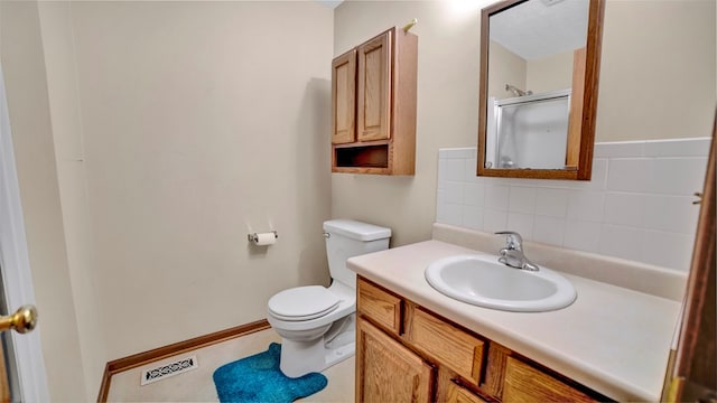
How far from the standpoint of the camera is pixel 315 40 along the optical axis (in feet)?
7.06

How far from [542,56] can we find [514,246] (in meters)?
0.67

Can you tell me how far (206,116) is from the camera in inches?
71.9

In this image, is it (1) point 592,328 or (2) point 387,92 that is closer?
(1) point 592,328

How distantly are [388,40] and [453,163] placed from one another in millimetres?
676

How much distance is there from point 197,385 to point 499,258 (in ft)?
5.32

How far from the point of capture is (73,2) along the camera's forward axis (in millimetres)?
1453

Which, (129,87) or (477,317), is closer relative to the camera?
(477,317)

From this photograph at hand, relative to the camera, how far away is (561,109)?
1042 millimetres

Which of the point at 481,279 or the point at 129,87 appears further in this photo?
the point at 129,87

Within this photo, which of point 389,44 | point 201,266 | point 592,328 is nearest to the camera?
point 592,328

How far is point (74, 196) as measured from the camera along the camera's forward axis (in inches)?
50.9

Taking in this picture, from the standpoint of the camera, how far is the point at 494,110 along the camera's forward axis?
123 centimetres

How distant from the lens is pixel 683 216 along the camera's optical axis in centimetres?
84

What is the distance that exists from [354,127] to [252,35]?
89 centimetres

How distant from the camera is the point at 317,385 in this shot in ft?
5.32

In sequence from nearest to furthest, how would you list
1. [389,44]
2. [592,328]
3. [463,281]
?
[592,328] < [463,281] < [389,44]

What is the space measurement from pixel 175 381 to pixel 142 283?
0.55 metres

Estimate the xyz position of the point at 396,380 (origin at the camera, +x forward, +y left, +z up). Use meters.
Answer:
(1.05, -0.13, -0.60)

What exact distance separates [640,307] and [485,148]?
701 mm

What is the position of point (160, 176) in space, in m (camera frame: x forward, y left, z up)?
(1.74, 1.10, 0.14)

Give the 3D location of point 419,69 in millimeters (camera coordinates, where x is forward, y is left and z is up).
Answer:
(1578, -310, 667)

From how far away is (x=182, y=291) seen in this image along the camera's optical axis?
1865 millimetres
